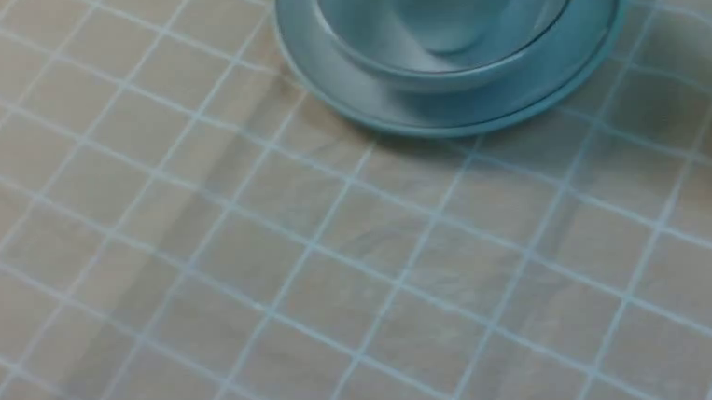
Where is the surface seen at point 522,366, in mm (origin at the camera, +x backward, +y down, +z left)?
(-376, 75, -74)

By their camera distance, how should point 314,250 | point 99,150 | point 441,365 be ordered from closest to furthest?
point 441,365 < point 314,250 < point 99,150

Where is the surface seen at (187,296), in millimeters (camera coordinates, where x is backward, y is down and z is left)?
(-404, 47, 82)

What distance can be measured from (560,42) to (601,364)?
0.526ft

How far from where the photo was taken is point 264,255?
0.411 metres

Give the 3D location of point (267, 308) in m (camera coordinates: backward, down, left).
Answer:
(-0.398, 0.051, 0.042)

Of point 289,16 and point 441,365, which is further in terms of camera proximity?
point 289,16

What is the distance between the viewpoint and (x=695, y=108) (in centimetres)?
43.1

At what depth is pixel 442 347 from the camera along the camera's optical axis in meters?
0.383

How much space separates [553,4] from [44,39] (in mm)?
282

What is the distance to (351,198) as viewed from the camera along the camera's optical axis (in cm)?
42.3

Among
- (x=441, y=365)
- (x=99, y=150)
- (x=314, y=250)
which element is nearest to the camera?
(x=441, y=365)

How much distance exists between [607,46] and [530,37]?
3.9 cm

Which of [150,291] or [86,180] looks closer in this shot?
[150,291]

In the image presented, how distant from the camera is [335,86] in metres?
0.437

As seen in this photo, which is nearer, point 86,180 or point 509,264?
point 509,264

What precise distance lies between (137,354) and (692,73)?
12.15 inches

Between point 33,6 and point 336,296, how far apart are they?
0.262 m

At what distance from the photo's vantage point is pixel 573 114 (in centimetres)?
43.5

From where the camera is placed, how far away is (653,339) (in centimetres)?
37.8

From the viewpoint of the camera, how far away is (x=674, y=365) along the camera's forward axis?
372mm

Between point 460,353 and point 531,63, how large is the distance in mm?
148

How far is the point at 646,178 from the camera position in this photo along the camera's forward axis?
16.37 inches
